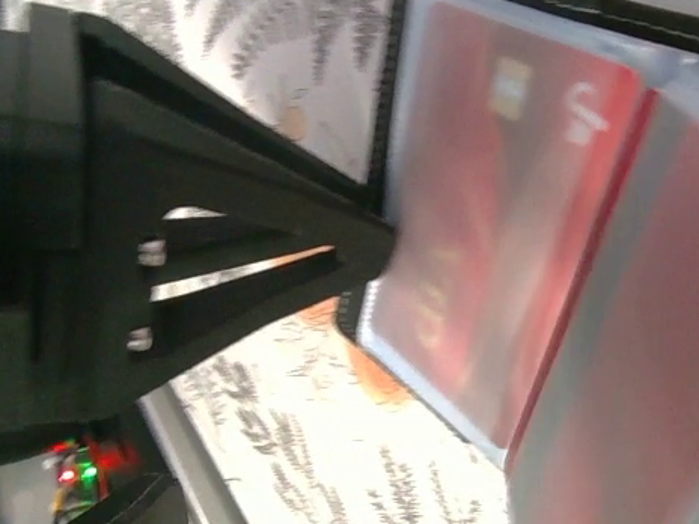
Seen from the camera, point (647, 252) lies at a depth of 0.099 m.
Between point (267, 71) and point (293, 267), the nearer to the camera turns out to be point (293, 267).
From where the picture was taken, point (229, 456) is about 0.268 m away.
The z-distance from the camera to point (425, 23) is 0.142 m.
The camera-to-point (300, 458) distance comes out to 0.227 m.
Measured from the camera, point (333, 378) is 0.205 m away.
